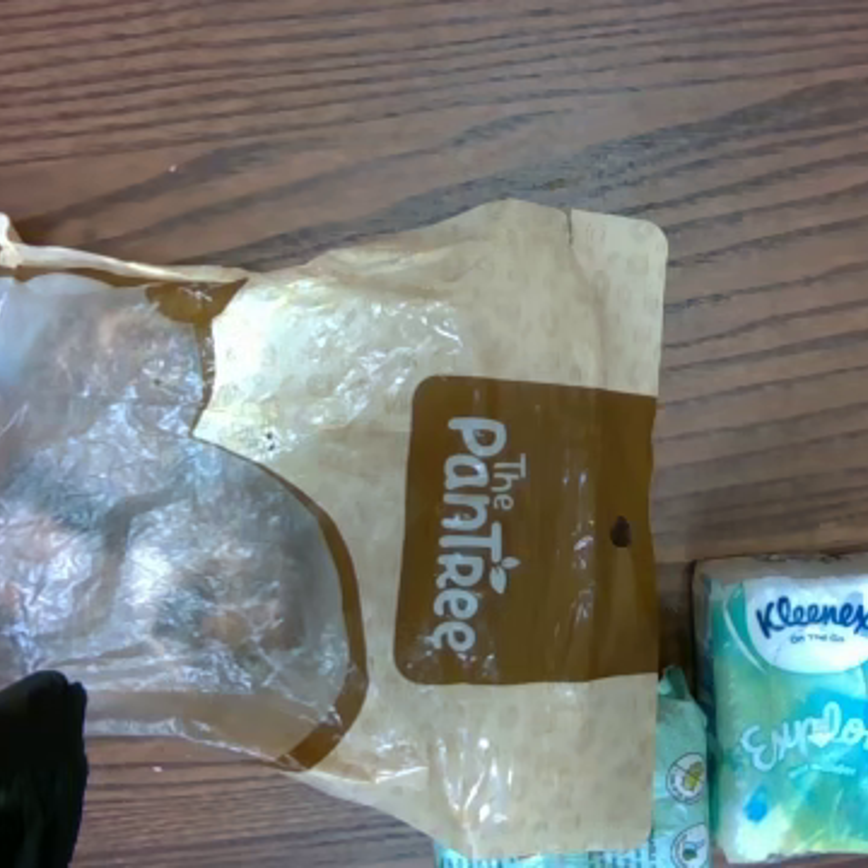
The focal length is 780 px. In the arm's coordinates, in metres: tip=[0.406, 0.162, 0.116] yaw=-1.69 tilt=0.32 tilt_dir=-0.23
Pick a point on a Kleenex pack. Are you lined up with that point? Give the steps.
Kleenex pack: at (804, 618)
Spot straight below the gripper: (491, 545)
Gap right in the image ≈ 0.078 m
Gap up in the image ≈ -0.022 m
Image right, in the arm's axes = (cos(yaw), sin(yaw)) = (cos(-1.69), sin(-1.69)) = (-0.119, -0.993)
Image up, in the arm's axes = (-sin(yaw), cos(yaw)) = (0.993, -0.119)
Move = gap right · image right + gap up · image up = 0.078 · (-0.119, -0.993) + (-0.022) · (0.993, -0.119) = (-0.031, -0.075) m
Goal = tip + move = (0.406, 0.162) + (-0.031, -0.075) = (0.375, 0.087) m
Length of the move = √((-0.031)² + (-0.075)²) = 0.081 m
Lined up (within 0.02 m)? 0.081 ≥ 0.02, so no
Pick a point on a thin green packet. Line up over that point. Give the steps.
Thin green packet: at (681, 820)
Spot straight below the gripper: (491, 545)
Gap right in the image ≈ 0.049 m
Gap up in the image ≈ -0.074 m
Image right, in the arm's axes = (cos(yaw), sin(yaw)) = (cos(-1.69), sin(-1.69)) = (-0.119, -0.993)
Image up, in the arm's axes = (-sin(yaw), cos(yaw)) = (0.993, -0.119)
Move = gap right · image right + gap up · image up = 0.049 · (-0.119, -0.993) + (-0.074) · (0.993, -0.119) = (-0.079, -0.040) m
Goal = tip + move = (0.406, 0.162) + (-0.079, -0.040) = (0.327, 0.122) m
Length of the move = √((-0.079)² + (-0.040)²) = 0.089 m
Lined up before the move (within 0.02 m)? 0.089 ≥ 0.02, so no
